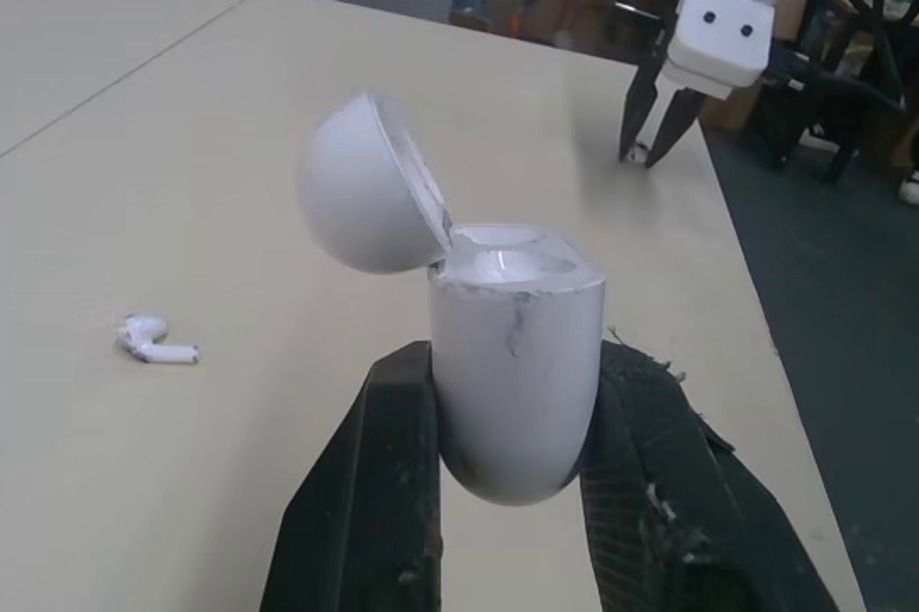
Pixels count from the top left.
Does the lid located at column 373, row 209 fit in 1 in of space side to side? Yes or no?
yes
Estimate how far from the lens the lid located at column 373, row 209 is. Use inches. A rough figure will do.
3
